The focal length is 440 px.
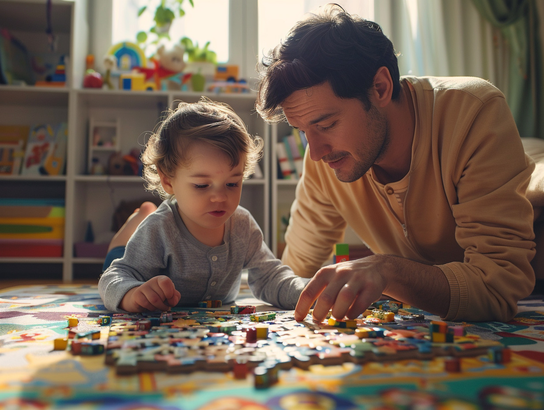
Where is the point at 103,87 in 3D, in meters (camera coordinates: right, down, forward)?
(-1.07, -0.74, 2.81)

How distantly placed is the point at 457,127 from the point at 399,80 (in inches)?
11.6

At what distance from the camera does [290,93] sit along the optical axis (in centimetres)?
122

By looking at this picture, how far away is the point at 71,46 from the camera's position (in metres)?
2.63

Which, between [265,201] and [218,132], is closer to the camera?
[218,132]

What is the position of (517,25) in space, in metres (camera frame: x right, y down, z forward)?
(1.58, -1.16, 2.86)

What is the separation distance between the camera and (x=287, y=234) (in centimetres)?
187

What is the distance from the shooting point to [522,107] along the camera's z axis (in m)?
2.82

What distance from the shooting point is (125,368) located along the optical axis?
23.0 inches

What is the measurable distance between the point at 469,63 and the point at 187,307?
2757 millimetres

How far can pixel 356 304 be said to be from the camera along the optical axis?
0.83m

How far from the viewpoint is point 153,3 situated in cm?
300

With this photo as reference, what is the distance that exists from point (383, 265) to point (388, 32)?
2.63 metres

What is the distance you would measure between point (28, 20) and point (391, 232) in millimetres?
2611

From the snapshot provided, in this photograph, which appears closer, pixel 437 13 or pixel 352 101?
pixel 352 101

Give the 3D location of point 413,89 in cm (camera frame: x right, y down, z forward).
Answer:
(42, -34, 132)

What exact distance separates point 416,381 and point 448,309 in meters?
0.45

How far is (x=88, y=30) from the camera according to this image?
2.96 meters

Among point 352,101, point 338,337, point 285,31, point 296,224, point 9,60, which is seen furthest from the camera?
point 285,31

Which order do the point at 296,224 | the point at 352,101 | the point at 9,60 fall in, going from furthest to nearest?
the point at 9,60, the point at 296,224, the point at 352,101

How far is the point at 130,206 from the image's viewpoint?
288cm

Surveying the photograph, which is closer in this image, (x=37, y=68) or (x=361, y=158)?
(x=361, y=158)

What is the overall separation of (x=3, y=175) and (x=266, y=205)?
154 cm
